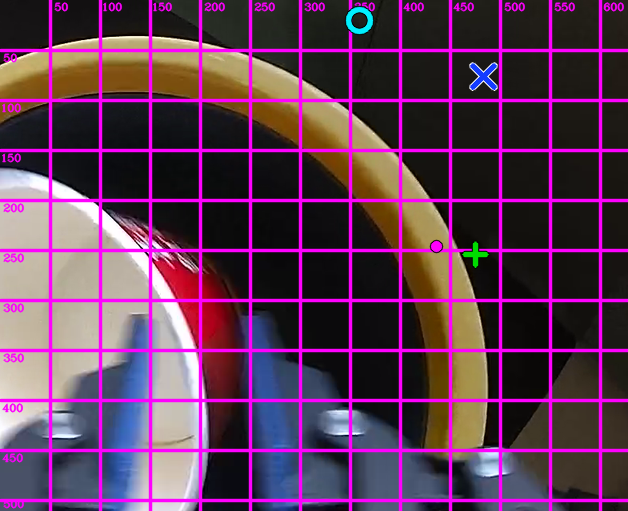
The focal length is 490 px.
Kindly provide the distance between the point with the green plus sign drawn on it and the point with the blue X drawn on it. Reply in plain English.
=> Around 0.402 m.
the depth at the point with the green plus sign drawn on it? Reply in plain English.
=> I'd estimate 0.747 m.
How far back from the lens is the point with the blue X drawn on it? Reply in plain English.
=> I'd estimate 0.388 m.
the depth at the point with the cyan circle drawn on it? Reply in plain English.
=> Depth: 0.438 m.
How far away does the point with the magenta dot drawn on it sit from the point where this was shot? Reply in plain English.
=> The depth is 0.135 m.
